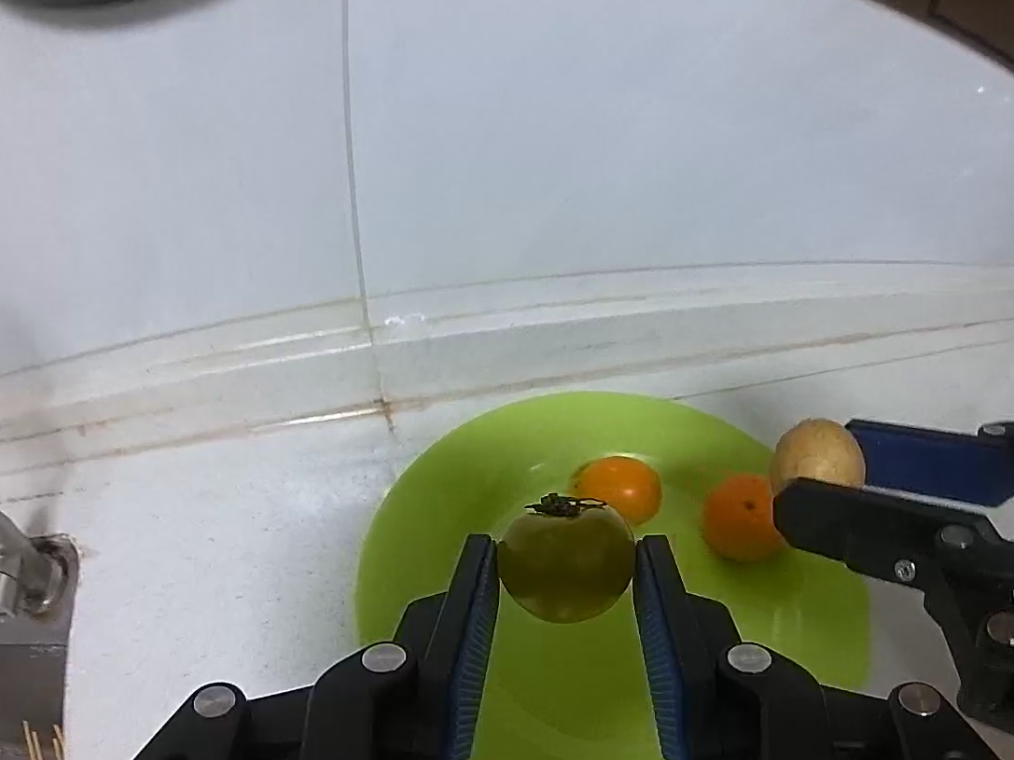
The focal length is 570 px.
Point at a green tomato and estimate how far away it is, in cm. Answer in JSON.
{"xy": [568, 563], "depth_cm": 11.2}
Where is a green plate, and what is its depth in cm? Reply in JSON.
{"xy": [479, 482], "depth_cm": 26.1}
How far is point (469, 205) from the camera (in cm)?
26.1
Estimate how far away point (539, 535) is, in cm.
11.4
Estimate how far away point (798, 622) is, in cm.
22.3
